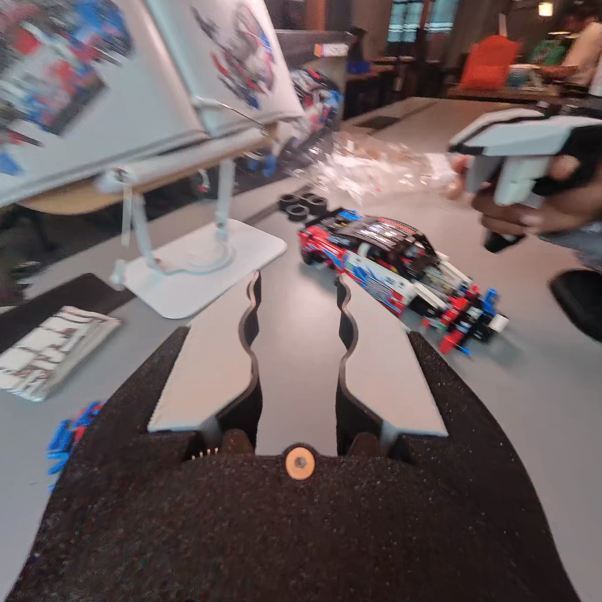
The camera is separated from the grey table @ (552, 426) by 8.8 inches.
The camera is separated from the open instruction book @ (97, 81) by 7.8 inches.
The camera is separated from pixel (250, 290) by 4.6 inches.
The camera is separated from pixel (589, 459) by 8.1 inches.
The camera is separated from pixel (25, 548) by 6.8 inches.
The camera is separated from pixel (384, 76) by 140.8 inches.
